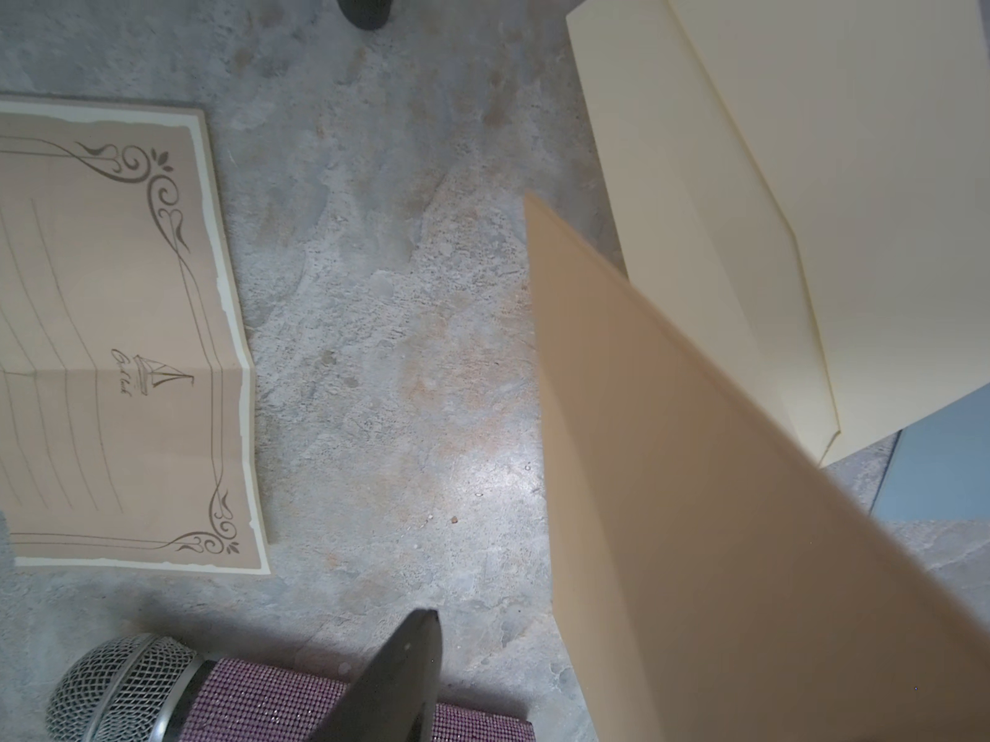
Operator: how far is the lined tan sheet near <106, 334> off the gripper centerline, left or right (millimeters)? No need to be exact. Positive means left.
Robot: 174
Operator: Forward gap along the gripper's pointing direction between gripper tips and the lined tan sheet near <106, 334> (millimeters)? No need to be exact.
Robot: 95
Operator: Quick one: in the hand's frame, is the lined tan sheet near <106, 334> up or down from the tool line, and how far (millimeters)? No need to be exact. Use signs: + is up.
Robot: 32
